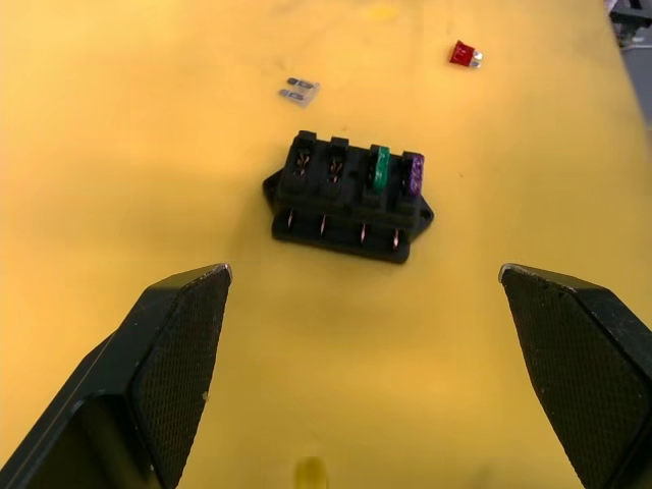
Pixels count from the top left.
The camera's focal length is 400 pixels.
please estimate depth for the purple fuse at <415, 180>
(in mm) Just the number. 167
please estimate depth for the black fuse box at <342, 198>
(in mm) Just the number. 171
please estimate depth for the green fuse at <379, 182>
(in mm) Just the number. 167
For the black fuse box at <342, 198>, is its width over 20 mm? yes
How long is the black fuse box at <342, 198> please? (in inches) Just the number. 3.2
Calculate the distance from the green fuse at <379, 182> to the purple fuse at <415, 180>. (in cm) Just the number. 1.5
